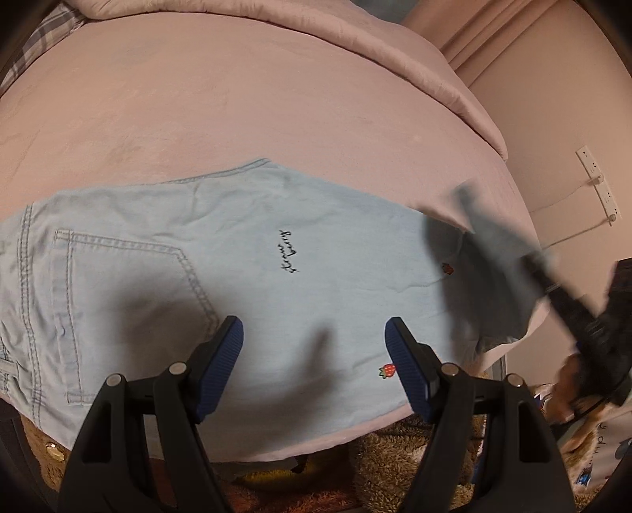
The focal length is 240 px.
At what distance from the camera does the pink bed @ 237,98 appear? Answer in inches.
Looks like 9 inches.

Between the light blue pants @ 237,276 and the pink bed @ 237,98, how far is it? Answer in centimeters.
Roughly 21 centimeters in a straight line.

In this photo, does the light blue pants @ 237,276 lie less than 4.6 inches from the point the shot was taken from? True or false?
false

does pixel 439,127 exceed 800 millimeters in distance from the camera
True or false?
false

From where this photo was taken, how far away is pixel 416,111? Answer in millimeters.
The camera is 434 millimeters from pixel 416,111.

